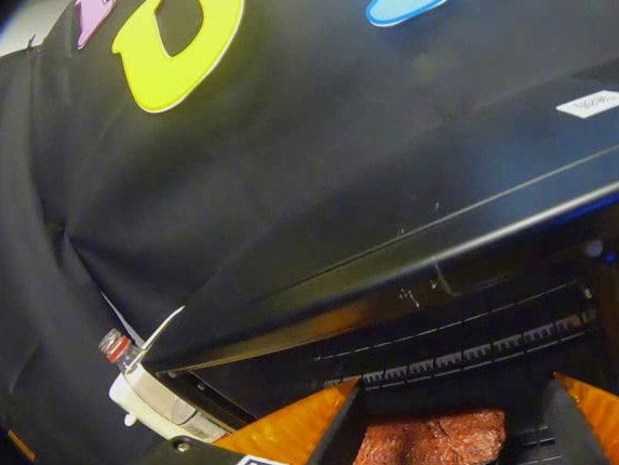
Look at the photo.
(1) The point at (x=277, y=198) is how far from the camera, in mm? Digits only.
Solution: 485
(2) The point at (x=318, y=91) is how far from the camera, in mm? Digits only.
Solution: 399
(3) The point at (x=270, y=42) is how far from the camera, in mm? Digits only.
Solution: 399
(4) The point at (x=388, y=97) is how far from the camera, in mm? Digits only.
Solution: 364
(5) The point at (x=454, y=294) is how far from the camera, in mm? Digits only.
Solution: 79
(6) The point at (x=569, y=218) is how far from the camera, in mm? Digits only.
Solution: 59
